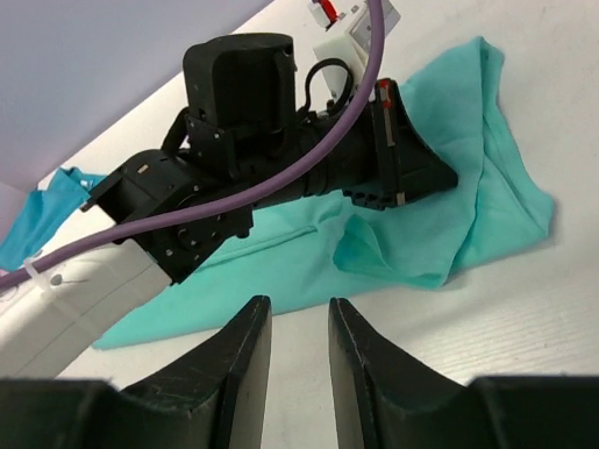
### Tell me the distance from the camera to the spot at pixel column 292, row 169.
The spot at pixel column 292, row 169 has a depth from the camera of 27.3 cm.

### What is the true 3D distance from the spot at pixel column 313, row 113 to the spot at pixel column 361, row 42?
distance from the spot at pixel column 313, row 113 to the spot at pixel column 361, row 42 is roughly 6.0 cm

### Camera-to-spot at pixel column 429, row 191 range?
The range from the camera to the spot at pixel column 429, row 191 is 39.1 cm.

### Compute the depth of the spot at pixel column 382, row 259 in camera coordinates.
The z-distance from the camera to the spot at pixel column 382, row 259 is 41.2 cm.

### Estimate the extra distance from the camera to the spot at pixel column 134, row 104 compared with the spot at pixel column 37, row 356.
Subtracting the depth of the spot at pixel column 37, row 356 from that of the spot at pixel column 134, row 104 gives 57.9 cm.

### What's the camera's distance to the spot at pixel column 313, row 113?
The camera's distance to the spot at pixel column 313, row 113 comes out to 34.6 cm.

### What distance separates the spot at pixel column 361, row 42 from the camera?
The spot at pixel column 361, row 42 sits 33.1 cm from the camera.

